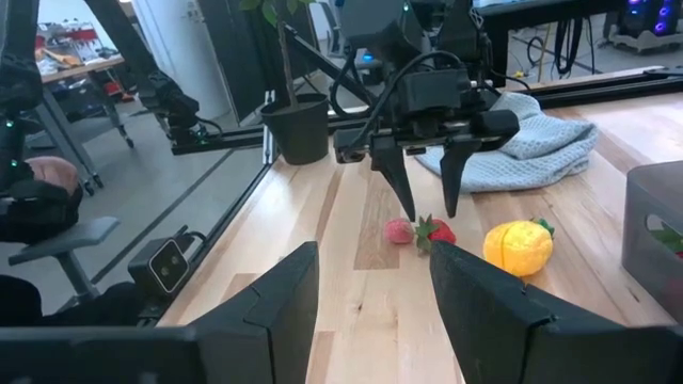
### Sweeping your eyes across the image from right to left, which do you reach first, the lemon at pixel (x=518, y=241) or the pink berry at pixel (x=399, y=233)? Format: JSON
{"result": "the lemon"}

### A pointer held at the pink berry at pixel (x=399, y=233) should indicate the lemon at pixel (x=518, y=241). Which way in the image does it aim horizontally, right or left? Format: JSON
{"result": "right"}

